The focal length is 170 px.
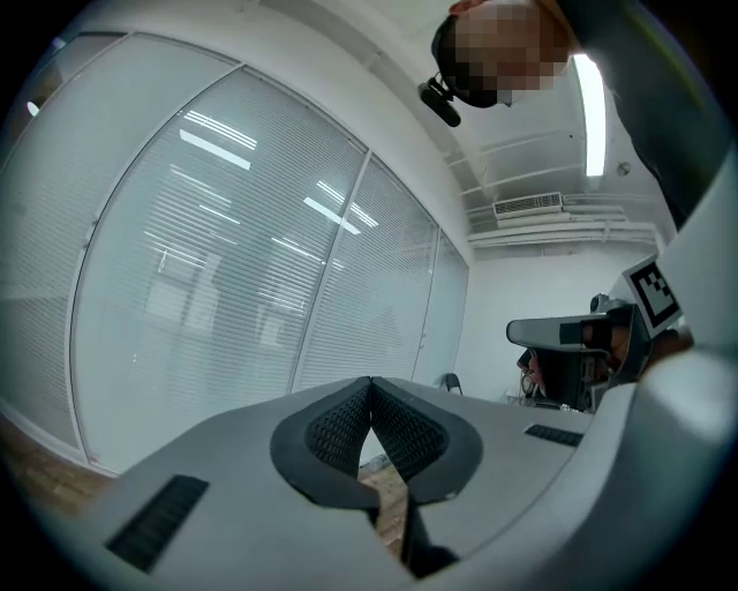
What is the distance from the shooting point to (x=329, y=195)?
84.7cm

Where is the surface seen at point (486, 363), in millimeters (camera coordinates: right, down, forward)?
(1516, 896, 1968)

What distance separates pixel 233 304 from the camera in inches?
22.88

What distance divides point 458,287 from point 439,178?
4.439 feet

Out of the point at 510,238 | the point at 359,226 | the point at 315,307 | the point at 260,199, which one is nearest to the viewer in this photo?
the point at 260,199

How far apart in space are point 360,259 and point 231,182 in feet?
2.448

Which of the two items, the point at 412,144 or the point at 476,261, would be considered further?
the point at 476,261

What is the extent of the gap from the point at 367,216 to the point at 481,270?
2194mm

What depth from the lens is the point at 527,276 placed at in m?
1.971

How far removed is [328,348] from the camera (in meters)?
0.890

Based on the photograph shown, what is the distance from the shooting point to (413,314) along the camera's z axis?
138.5 cm

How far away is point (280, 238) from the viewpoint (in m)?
0.698

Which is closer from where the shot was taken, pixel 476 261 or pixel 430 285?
pixel 430 285

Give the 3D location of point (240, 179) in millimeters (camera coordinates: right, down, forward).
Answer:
(-539, -479, 539)

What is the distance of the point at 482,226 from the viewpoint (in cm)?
242.1

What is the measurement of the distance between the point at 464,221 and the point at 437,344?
1.812 metres

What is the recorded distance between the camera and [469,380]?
79.13 inches
